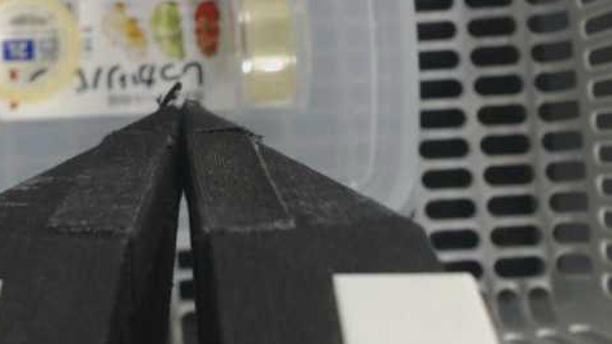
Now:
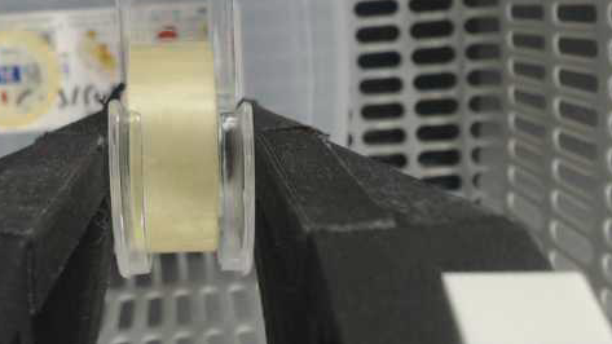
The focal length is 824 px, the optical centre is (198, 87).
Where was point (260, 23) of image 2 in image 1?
[314, 2]
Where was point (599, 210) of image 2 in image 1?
out of view
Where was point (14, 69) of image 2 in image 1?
[28, 44]
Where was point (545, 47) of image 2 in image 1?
out of view
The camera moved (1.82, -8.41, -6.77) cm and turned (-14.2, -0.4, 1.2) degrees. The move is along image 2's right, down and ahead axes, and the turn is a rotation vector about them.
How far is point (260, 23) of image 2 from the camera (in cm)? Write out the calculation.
Match in image 1: (314, 2)
Lens distortion: small
Without the rotation = (314, 2) rotated by (14.2, 0.4, -1.2) degrees = (323, -217)
Disparity in y = -217 − 23 = -240 px
Pixels from centre = -217 − 87 = -304 px
Depth = (focal length × move down − pixels from centre × move ahead) / disparity = (824 × (-8.41) − (-304) × (-6.77)) / (-240) = (-6929.84 − 2058.08) / (-240) = -8987.92 / (-240) = 37.4 cm
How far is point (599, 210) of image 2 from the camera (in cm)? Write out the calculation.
Match in image 1: out of view, so can't triangulate
Depth by eye ≈ 36.9 cm
